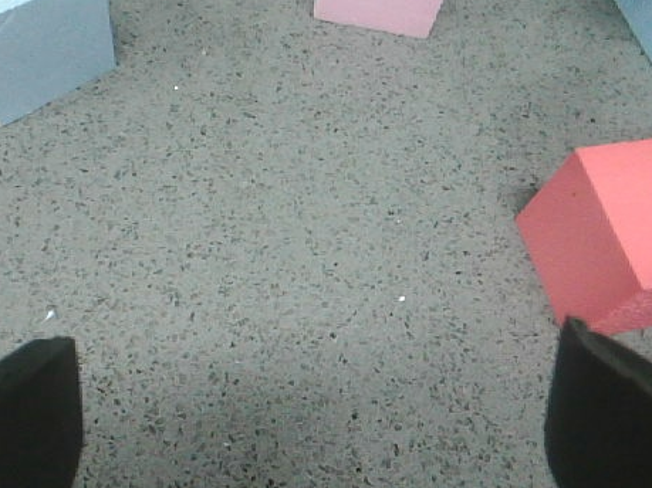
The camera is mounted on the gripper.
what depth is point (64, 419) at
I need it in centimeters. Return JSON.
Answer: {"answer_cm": 9.4}
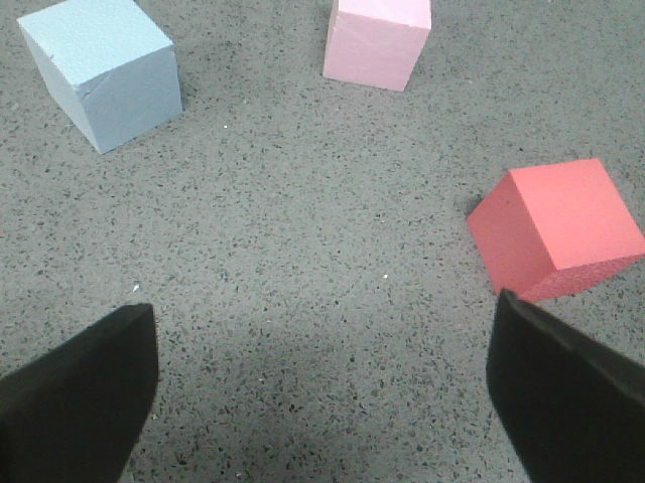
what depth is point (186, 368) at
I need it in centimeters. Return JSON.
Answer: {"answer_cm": 25.5}
